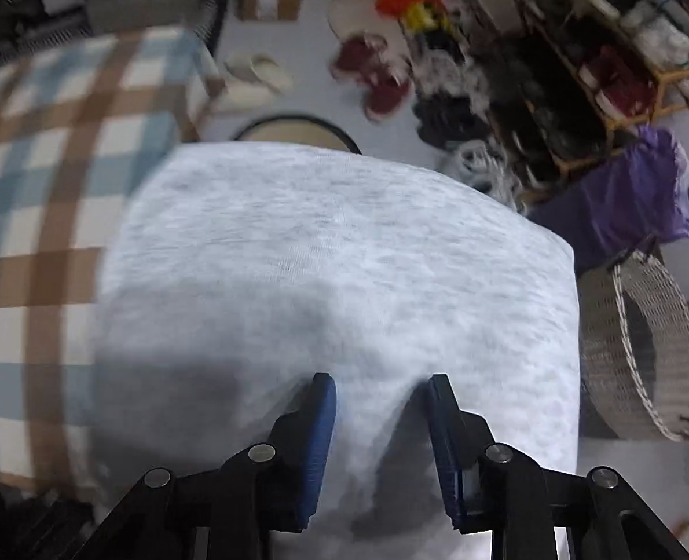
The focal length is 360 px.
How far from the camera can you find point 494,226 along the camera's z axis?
158mm

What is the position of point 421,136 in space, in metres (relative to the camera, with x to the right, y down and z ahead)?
(0.222, -0.430, 0.986)

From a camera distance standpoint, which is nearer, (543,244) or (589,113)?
(543,244)

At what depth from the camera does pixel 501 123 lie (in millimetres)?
950

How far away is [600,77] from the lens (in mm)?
572

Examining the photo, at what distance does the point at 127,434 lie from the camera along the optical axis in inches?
4.22

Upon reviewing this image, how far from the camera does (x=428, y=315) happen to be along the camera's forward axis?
13.8cm

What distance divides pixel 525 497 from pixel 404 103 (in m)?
1.135

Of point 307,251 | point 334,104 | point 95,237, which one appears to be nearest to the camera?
point 307,251

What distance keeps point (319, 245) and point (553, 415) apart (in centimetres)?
12.2

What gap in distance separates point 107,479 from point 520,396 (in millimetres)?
171

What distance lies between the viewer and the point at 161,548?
0.050 metres

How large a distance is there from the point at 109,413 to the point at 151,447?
22 mm

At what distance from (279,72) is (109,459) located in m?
1.123

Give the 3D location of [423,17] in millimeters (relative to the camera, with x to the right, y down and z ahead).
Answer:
(278, -1041, 1105)

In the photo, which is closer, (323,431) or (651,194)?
(323,431)

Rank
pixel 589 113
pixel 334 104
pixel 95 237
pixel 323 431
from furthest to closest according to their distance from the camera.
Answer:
pixel 334 104 → pixel 589 113 → pixel 95 237 → pixel 323 431

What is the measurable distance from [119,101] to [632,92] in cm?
96.2

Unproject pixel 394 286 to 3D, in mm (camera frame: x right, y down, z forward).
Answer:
(20, 3, 141)

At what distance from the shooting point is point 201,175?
14.9cm

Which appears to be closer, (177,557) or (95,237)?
(177,557)

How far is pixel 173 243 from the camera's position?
136 mm

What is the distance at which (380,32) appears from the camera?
1.156 metres
